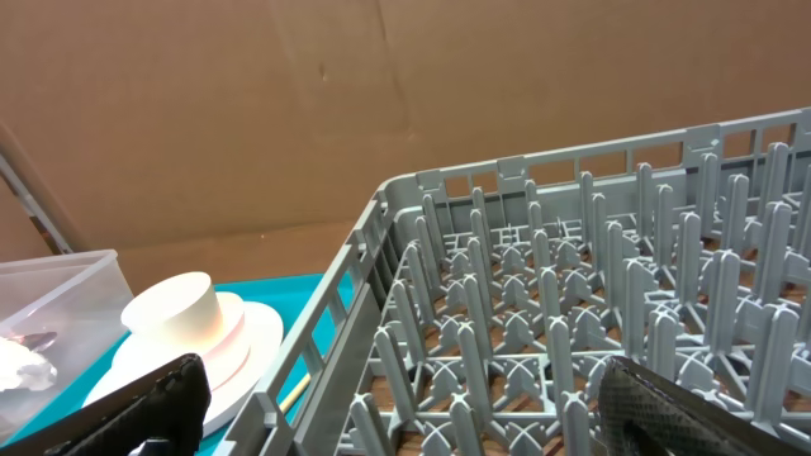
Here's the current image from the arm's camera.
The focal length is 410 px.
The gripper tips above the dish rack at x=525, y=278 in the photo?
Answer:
No.
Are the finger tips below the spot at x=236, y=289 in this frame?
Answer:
Yes.
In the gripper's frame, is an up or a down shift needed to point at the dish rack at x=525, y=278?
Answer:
Move down.
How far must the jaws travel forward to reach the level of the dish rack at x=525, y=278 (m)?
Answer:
Looks like 0.257 m.
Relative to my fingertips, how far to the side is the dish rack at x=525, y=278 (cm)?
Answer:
Close to 11.3 cm to the right.
